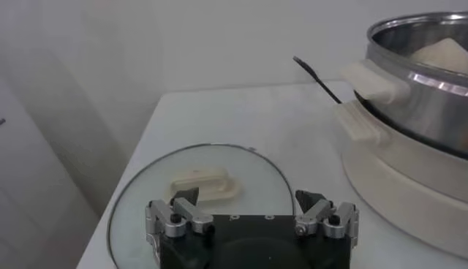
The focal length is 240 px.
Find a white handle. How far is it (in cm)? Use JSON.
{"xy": [376, 84], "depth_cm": 25.8}
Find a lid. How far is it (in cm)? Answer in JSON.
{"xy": [264, 197], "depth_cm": 38.0}
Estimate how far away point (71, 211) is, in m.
0.685
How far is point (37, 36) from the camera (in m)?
0.583
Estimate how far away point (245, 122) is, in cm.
55.2
